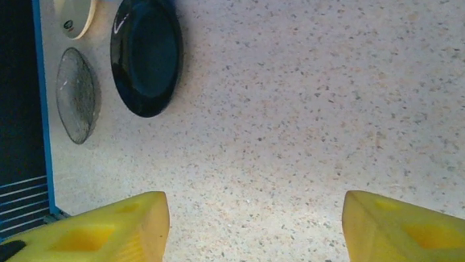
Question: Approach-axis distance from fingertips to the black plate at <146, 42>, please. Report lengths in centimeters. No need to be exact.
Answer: Around 30cm.

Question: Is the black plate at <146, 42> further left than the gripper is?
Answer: Yep.

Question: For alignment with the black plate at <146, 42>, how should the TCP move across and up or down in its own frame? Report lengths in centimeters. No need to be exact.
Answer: Left 13cm; down 4cm.

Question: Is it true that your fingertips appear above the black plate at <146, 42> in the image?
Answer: Nope.

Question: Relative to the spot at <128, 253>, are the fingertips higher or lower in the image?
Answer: Higher.

